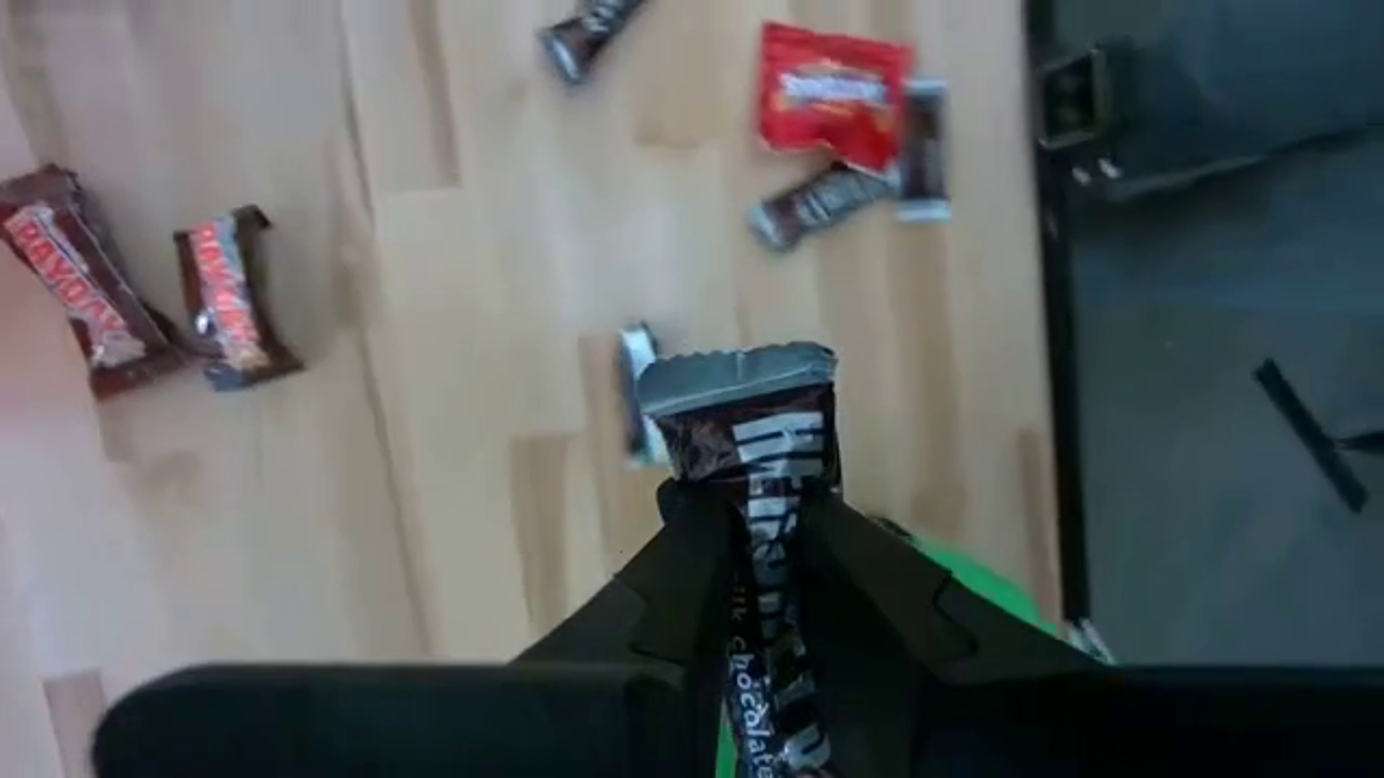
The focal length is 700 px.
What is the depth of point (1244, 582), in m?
1.523
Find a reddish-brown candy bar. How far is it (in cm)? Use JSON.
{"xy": [59, 240], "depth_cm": 28.7}
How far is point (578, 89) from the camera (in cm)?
34.9
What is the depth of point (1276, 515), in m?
1.520
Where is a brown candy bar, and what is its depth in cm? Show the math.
Position in the image: (243, 349)
Opposite edges: (217, 219), (255, 385)
Span in the image = √((255 − 217)² + (385 − 219)²) = 170 px
True span ≈ 7.5 cm
Distance from the camera = focal length × true span ÷ span in the image = 700 × 7.5 ÷ 170 = 30.9 cm
